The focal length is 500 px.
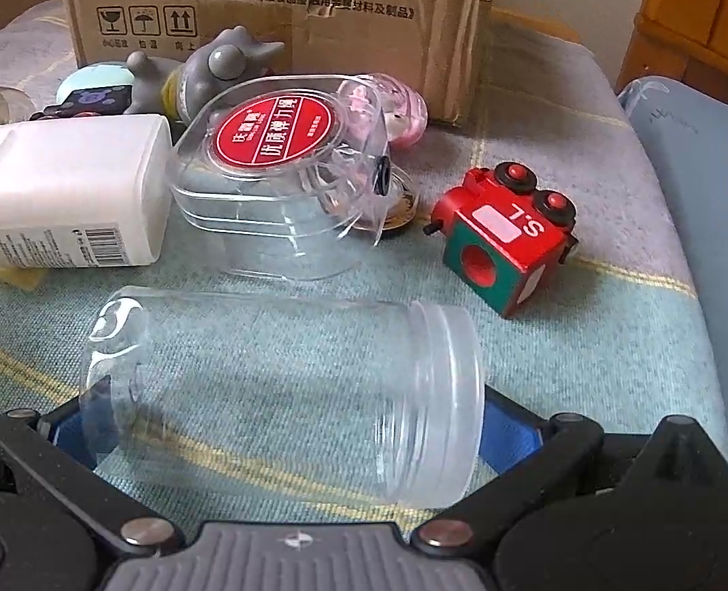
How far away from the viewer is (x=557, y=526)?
2.30 inches

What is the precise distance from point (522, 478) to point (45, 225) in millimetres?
166

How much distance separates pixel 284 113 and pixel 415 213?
0.070m

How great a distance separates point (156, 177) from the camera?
171mm

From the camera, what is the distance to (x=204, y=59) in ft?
0.656

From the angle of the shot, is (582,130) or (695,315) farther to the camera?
(582,130)

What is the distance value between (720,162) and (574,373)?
1.809 feet

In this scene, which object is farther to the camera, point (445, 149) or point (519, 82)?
point (519, 82)

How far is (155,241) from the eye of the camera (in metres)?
0.174

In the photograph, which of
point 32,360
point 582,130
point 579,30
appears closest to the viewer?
point 32,360

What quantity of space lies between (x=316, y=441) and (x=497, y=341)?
0.083m

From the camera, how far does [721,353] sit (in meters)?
0.333

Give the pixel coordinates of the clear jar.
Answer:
[288, 386]

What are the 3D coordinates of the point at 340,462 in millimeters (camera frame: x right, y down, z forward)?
(-5, 42, 124)

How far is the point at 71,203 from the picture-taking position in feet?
0.495

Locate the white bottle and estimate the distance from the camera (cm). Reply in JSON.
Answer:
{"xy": [64, 203], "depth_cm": 15.0}

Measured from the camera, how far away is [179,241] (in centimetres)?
19.3

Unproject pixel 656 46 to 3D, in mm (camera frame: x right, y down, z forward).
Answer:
(484, -381, 640)

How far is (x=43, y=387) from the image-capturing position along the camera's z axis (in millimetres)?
142
